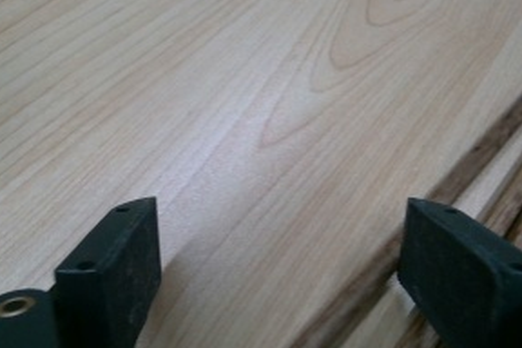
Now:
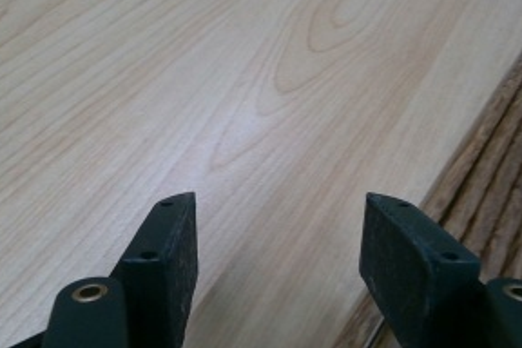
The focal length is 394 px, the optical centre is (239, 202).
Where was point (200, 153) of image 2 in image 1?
[248, 129]
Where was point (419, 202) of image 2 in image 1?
[490, 194]
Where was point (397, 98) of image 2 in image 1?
[466, 79]
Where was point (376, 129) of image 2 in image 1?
[442, 112]
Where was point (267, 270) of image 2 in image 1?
[321, 260]
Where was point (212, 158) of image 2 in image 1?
[262, 135]
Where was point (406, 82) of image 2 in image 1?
[476, 62]
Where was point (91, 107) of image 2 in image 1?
[133, 76]
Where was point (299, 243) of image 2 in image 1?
[357, 232]
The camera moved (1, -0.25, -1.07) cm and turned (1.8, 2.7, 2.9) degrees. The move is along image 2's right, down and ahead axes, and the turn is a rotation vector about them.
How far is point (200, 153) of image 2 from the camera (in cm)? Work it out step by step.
Same point in image 1: (248, 129)
Lens distortion: small
Corrected for the turn = (248, 129) rotated by (-1.8, -2.7, -2.9) degrees = (226, 142)
Parallax in x = 226 - 200 = 26 px
Pixels from centre = 226 - 239 = -13 px
Depth = (focal length × move right - pixels from centre × move ahead) / parallax = (394 × 1 - (-13) × (-1.07)) / 26 = (394 - 13.91) / 26 = 380.09 / 26 = 14.6 cm
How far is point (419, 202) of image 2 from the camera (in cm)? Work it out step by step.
Same point in image 1: (490, 194)
Lens distortion: small
Corrected for the turn = (490, 194) rotated by (-1.8, -2.7, -2.9) degrees = (464, 195)
Parallax in x = 464 - 419 = 45 px
Pixels from centre = 464 - 239 = 225 px
Depth = (focal length × move right - pixels from centre × move ahead) / parallax = (394 × 1 - 225 × (-1.07)) / 45 = (394 - (-240.75)) / 45 = 634.75 / 45 = 14.1 cm
